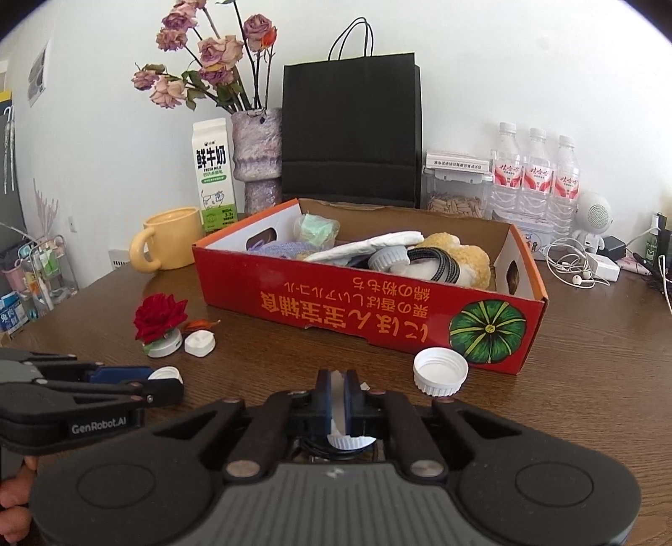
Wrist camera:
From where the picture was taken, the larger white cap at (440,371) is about 0.216 m away.
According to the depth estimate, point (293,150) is 0.535 m from the camera.
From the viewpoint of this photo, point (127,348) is 0.263 m away.
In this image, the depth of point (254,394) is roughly 0.218 m.
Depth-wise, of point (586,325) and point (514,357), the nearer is point (514,357).
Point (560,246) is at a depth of 0.474 m.
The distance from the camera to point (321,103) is 0.477 m.
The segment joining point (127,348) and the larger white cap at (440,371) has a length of 0.292 m.
